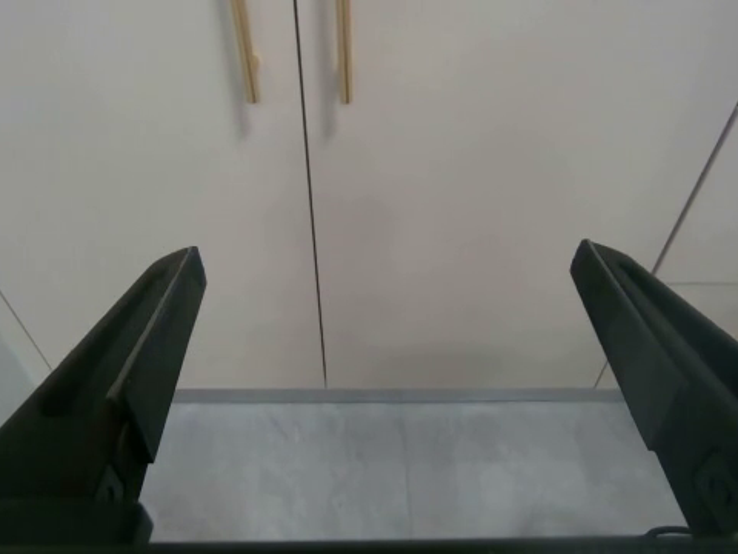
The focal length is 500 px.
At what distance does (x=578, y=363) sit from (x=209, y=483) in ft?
1.704

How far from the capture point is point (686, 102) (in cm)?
41.9

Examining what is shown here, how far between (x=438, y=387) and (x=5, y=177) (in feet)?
1.767

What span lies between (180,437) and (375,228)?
0.467 meters

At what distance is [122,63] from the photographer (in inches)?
15.61

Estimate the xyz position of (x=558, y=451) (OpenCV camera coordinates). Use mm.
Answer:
(277, 255, 729)

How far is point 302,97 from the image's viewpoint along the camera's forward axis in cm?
41.4

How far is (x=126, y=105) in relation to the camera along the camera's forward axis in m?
0.418

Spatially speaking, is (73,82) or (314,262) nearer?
(73,82)

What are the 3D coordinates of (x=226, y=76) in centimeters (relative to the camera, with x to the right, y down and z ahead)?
(-11.5, -16.3, 40.2)

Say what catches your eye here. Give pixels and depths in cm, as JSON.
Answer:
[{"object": "cabinet doors", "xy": [478, 183], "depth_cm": 46.6}]

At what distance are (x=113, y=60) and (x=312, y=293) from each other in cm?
28.6

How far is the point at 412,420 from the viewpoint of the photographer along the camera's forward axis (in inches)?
29.87

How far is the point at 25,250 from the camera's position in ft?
1.702

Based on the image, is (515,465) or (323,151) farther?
(515,465)

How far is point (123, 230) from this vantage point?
0.500 m

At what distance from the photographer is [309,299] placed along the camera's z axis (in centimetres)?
55.4
